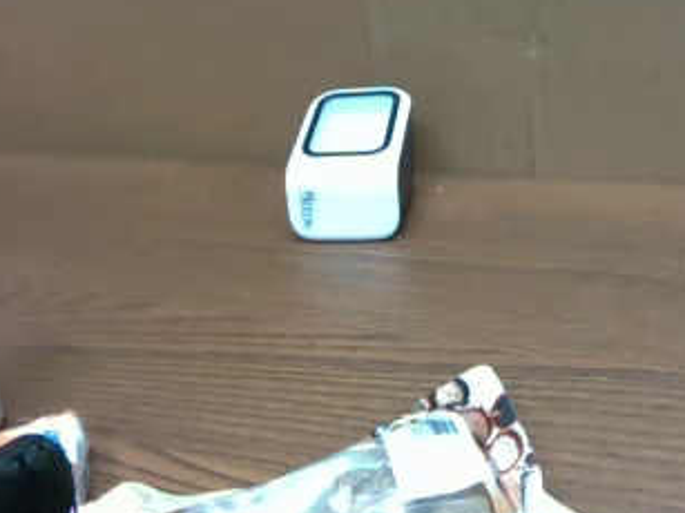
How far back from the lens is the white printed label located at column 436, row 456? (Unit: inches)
The depth is 12.2 in.
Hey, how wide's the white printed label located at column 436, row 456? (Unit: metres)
Just about 0.036 m.
